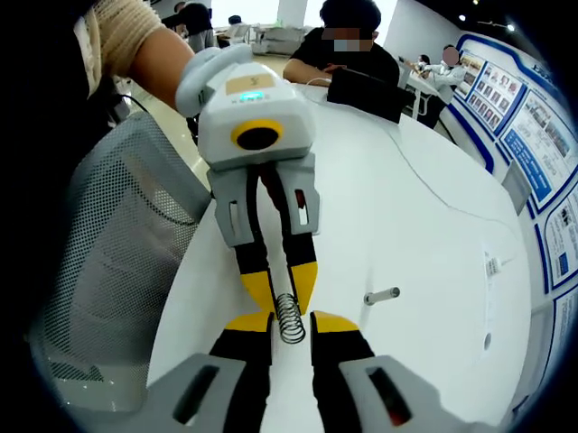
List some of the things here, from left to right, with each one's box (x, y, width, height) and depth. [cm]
black laptop: [328, 69, 87, 55], 39.3 cm
metal cylinder: [364, 287, 36, 19], 20.1 cm

